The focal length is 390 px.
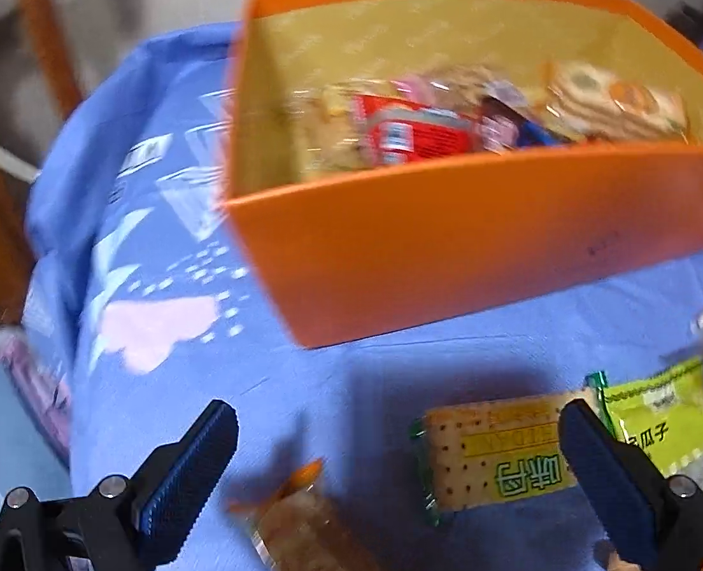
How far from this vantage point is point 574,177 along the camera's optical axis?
0.12 metres

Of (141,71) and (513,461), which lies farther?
(141,71)

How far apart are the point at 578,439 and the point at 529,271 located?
0.339 feet

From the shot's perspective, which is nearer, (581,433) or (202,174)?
(581,433)

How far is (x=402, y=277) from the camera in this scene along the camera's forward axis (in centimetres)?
15.6

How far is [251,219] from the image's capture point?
4.35 inches

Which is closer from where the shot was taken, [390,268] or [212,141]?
[390,268]

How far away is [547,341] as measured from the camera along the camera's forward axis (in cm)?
19.5

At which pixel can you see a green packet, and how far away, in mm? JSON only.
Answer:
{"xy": [670, 423], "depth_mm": 139}

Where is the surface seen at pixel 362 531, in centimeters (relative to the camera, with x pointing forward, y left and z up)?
(15.9, -0.2, -11.5)

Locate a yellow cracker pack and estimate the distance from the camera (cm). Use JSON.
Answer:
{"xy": [498, 461], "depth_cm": 15.2}

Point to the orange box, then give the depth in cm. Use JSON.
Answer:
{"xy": [498, 232], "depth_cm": 13.9}

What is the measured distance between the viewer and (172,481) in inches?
2.82

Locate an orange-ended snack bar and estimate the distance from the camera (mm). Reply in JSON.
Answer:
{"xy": [333, 563], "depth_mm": 136}

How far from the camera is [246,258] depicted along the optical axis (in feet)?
0.42

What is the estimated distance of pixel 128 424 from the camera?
0.19 metres

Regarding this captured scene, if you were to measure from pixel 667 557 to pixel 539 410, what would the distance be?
0.13 m

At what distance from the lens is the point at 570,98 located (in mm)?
175

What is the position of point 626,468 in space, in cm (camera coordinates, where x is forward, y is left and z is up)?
(6.4, -6.0, -4.1)

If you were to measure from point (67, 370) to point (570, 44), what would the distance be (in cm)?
57.5

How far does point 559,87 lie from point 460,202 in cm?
13.1
